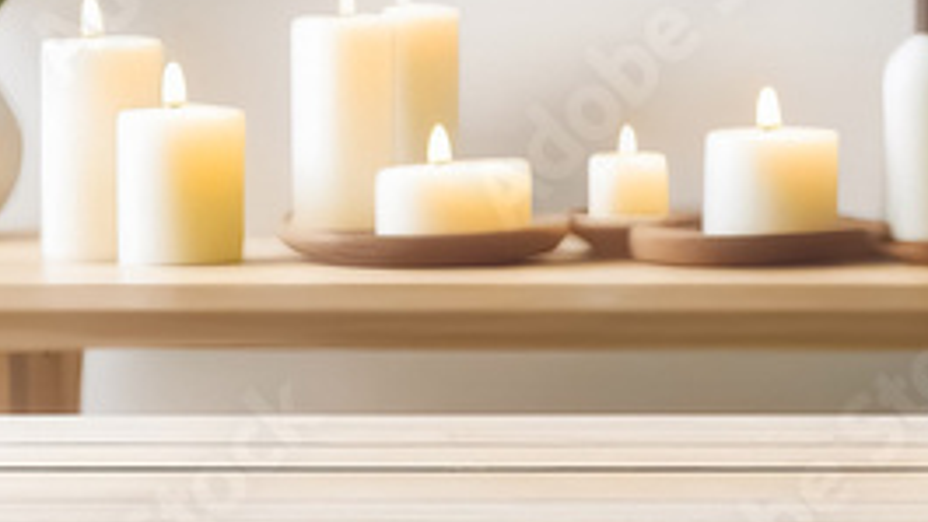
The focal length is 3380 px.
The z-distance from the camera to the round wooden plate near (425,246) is 1.9 metres.
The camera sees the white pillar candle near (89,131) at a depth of 2.0 metres.
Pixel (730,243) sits 1.9 metres from the camera.
